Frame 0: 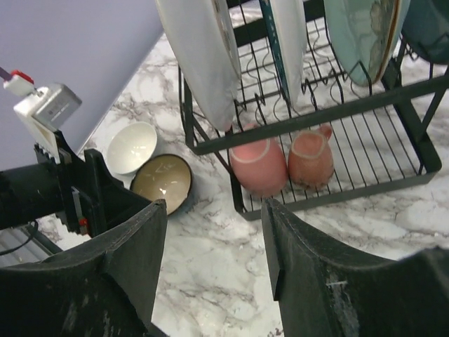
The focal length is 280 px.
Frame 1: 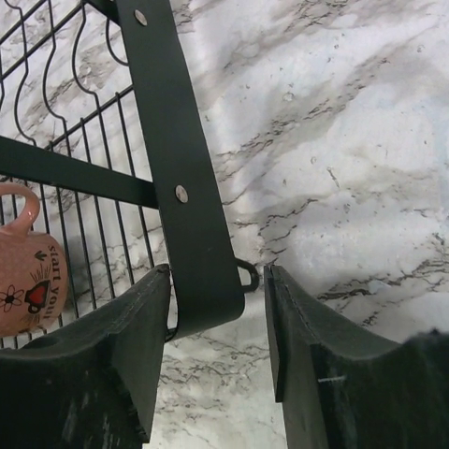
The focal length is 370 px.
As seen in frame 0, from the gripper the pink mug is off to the right.
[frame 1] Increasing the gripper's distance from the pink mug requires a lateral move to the right.
